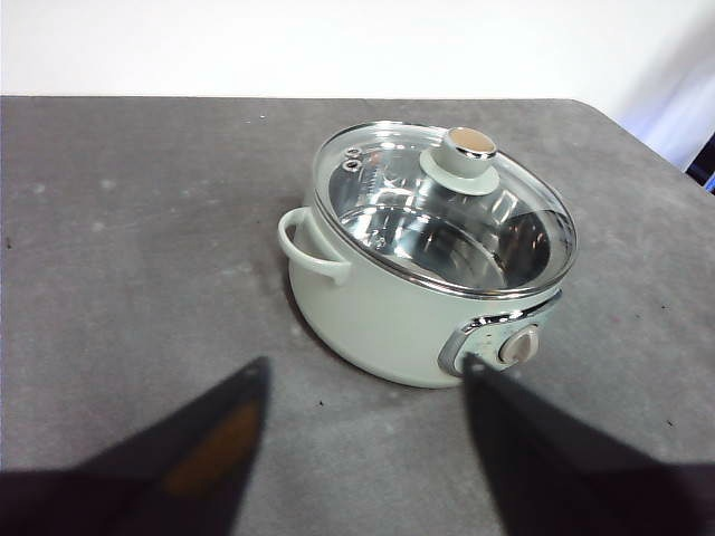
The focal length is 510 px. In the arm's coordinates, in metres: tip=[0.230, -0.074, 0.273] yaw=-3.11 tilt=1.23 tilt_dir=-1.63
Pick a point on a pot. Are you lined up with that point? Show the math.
Pot: pixel (430, 262)
Where the gripper would land, going straight down: below the picture
Gap right in the picture ~ 0.121 m
Gap up in the picture ~ 0.329 m
Picture right, in the arm's axes = (cos(yaw), sin(yaw)) = (cos(-3.11), sin(-3.11)) = (-1.000, -0.032)
Picture up, in the arm's axes = (-sin(yaw), cos(yaw)) = (0.032, -1.000)
Move = gap right * picture right + gap up * picture up = 0.121 * (-1.000, -0.032) + 0.329 * (0.032, -1.000) = (-0.110, -0.333) m
Target = tip + move = (0.230, -0.074) + (-0.110, -0.333) = (0.120, -0.407) m
Distance to move = sqrt((-0.110)**2 + (-0.333)**2) = 0.351 m
Lined up (within 0.02 m)? 0.351 >= 0.02, so no
